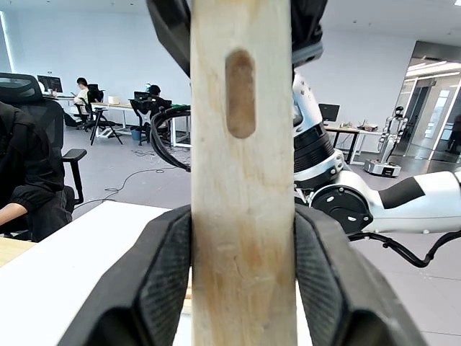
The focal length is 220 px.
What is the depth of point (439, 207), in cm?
25.7
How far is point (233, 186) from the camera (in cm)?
8.2
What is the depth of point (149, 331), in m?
0.057
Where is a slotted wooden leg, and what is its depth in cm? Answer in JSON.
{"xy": [243, 302], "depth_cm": 8.2}
